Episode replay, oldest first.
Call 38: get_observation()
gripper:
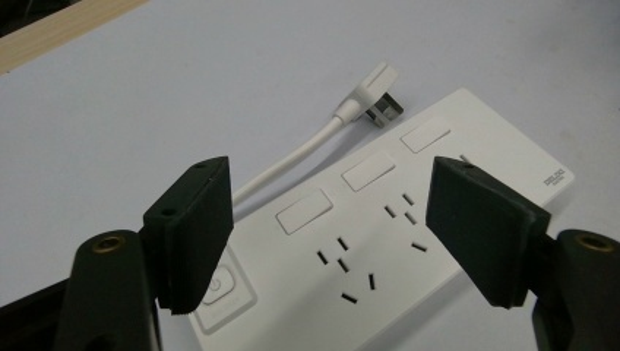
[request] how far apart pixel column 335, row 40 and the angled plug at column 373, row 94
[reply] 9.9 centimetres.
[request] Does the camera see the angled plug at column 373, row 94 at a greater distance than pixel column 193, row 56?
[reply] No.
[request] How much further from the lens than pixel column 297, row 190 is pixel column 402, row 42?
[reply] 8.6 centimetres.
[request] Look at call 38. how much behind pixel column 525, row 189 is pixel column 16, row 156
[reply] 6.3 centimetres.
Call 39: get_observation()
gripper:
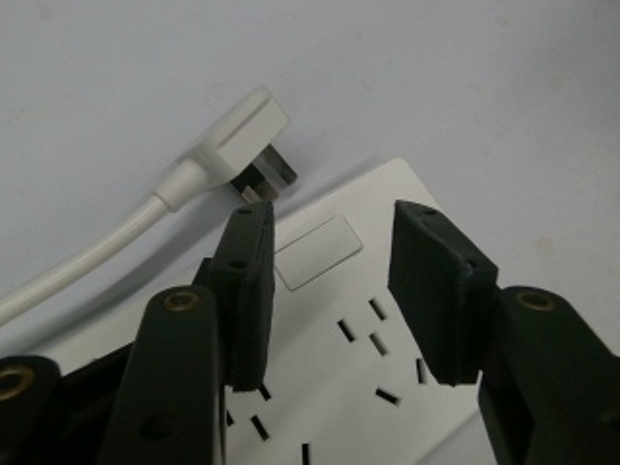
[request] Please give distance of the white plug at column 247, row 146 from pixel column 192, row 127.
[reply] 4.6 centimetres.
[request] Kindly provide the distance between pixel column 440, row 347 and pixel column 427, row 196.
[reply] 7.7 centimetres.
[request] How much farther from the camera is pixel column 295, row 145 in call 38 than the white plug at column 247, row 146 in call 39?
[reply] 8.4 centimetres.
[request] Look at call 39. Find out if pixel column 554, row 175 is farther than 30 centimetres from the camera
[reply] No.
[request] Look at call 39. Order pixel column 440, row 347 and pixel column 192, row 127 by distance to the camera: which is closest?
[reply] Pixel column 440, row 347.
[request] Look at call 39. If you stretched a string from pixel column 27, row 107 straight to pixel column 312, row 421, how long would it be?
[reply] 16.2 centimetres.
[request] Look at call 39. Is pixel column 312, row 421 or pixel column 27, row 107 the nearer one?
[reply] Pixel column 312, row 421.
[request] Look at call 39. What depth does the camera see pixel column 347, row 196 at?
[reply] 14.8 centimetres.
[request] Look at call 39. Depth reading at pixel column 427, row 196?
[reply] 15.2 centimetres.
